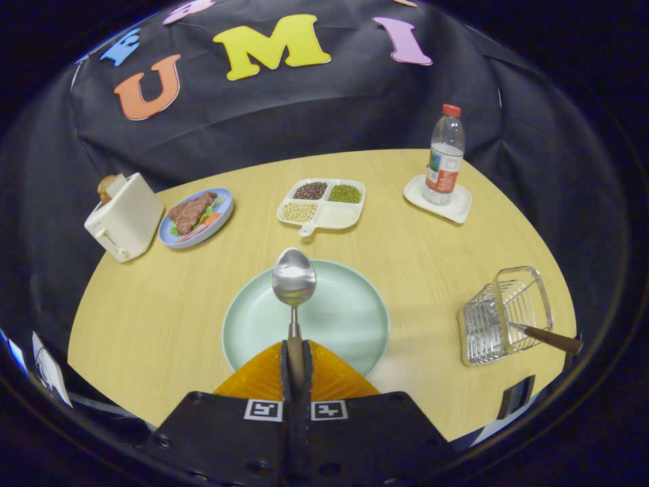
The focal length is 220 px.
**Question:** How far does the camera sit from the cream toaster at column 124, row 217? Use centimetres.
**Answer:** 31 centimetres

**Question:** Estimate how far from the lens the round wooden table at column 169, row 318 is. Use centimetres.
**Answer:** 26 centimetres

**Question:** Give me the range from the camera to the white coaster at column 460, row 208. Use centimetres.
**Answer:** 36 centimetres

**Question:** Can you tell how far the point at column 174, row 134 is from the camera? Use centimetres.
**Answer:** 55 centimetres

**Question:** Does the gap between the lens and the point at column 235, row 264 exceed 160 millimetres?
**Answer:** yes

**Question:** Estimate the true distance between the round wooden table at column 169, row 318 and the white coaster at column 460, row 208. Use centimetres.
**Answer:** 56 centimetres

